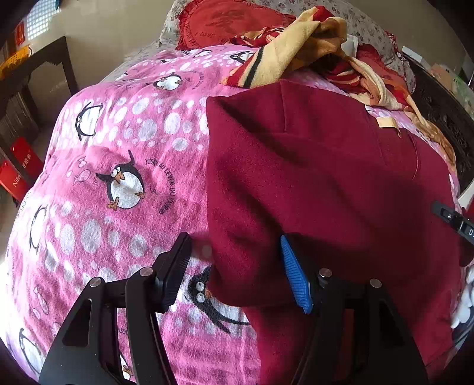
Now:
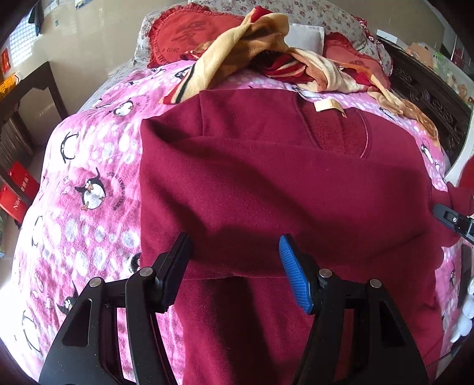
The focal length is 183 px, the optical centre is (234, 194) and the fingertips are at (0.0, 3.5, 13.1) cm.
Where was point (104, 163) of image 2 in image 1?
[142, 145]
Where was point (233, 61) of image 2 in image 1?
[302, 56]
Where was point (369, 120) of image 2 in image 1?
[417, 143]
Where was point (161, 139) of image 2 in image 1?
[241, 126]
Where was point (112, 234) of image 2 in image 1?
[158, 248]
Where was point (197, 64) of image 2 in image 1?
[265, 49]
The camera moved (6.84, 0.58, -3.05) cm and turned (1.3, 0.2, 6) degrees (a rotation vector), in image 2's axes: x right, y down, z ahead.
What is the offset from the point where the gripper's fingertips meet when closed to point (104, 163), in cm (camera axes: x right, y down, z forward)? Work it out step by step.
Match in image 1: (142, 145)
Lens distortion: too large to triangulate
Depth ≈ 17.6 cm
Right of the camera ≈ -15.5 cm
Down from the camera ≈ -3.7 cm
Offset = (right, down, depth) − fingertips = (-15.5, -3.7, 17.6) − (0.0, 3.5, 13.1) = (-15.5, -7.2, 4.5) cm
Between the fingers? no
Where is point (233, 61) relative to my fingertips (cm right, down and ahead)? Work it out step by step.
Match in image 1: (302, 56)
Lens distortion: too large to triangulate
Depth ≈ 20.6 cm
Right of the camera ≈ -0.2 cm
Down from the camera ≈ -18.6 cm
Offset = (right, down, depth) − fingertips = (-0.2, -18.6, 20.6) − (0.0, 3.5, 13.1) = (-0.2, -22.1, 7.5) cm
Between the fingers? no
